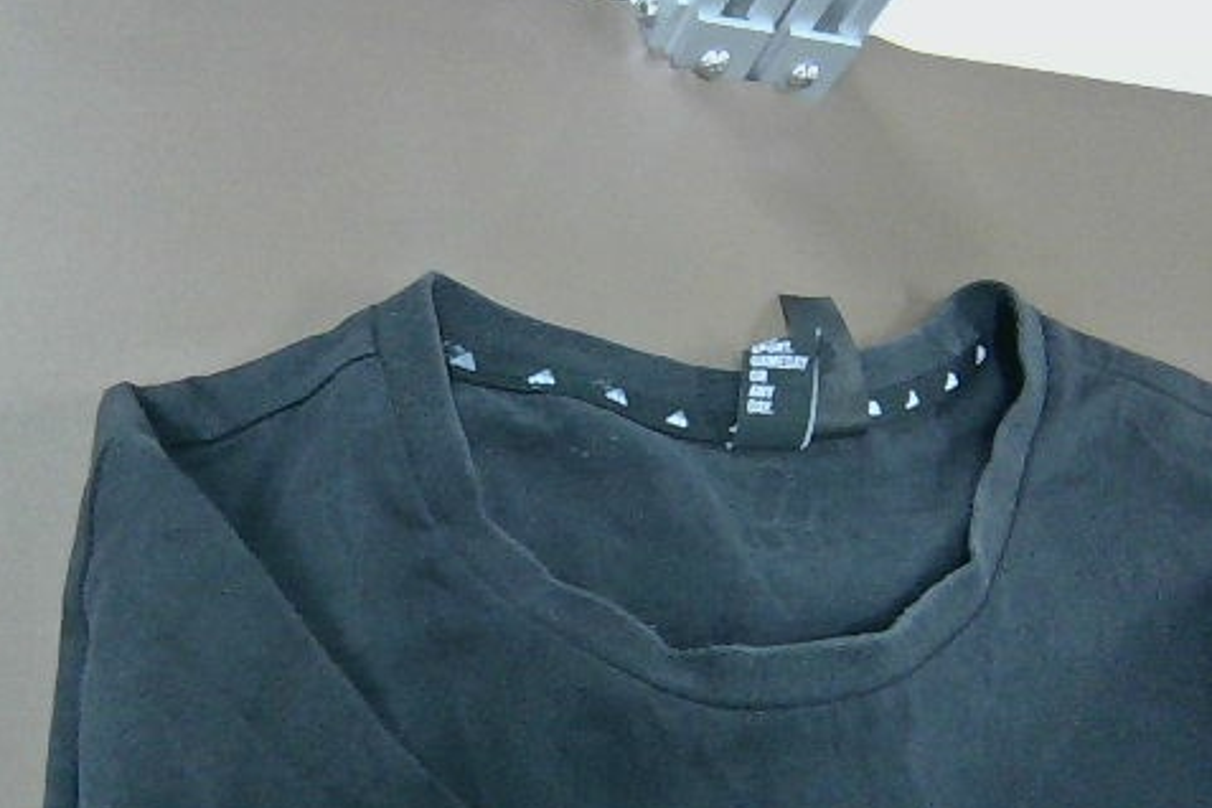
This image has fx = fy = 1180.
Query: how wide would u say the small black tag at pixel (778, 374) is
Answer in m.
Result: About 0.021 m across.
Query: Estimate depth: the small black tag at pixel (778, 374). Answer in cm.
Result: The camera is 32.3 cm from the small black tag at pixel (778, 374).
